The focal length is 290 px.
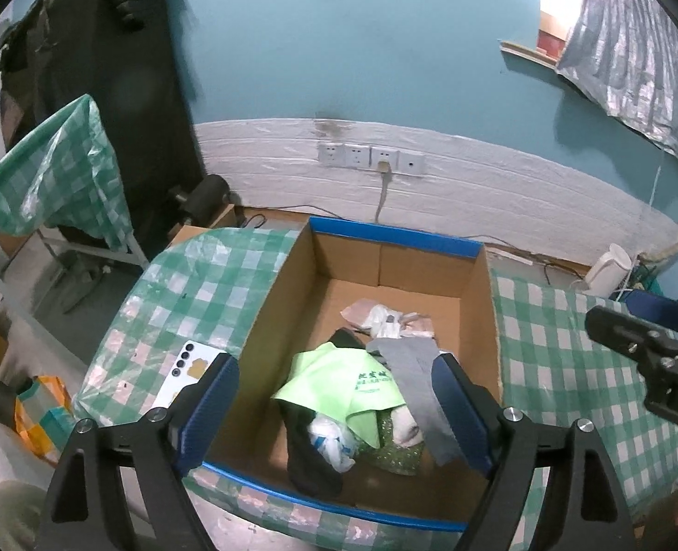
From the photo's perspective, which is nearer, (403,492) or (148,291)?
(403,492)

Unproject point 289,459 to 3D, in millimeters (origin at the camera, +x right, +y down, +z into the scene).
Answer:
(-45, 170, 221)

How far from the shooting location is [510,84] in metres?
0.533

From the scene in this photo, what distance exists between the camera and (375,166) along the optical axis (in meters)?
0.864

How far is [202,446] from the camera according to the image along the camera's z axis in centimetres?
6.9

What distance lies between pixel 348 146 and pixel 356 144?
0.027m

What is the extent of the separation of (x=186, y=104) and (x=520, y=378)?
47.75 inches

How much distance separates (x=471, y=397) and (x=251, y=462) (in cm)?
28.3

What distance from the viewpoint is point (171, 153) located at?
0.806 m

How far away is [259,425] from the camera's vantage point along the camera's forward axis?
0.286m

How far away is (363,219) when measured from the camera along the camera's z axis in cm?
103.8

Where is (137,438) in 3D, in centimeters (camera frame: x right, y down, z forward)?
(-5.6, 4.5, 5.4)

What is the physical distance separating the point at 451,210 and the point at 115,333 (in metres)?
0.984

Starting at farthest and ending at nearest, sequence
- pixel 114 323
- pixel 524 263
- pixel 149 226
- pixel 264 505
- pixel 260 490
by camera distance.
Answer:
pixel 524 263 → pixel 149 226 → pixel 114 323 → pixel 264 505 → pixel 260 490

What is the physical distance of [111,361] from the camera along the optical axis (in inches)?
12.59

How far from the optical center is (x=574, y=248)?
0.833 meters

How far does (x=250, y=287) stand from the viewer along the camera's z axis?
17.07 inches

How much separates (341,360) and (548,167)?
0.869 m

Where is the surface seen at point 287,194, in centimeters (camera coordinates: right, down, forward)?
(-19.5, -30.5, 103.3)

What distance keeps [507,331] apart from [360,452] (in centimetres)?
25.3

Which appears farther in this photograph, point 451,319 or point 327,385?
point 451,319

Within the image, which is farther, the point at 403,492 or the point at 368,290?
the point at 368,290

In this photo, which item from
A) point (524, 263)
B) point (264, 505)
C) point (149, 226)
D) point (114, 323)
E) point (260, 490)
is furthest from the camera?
point (524, 263)
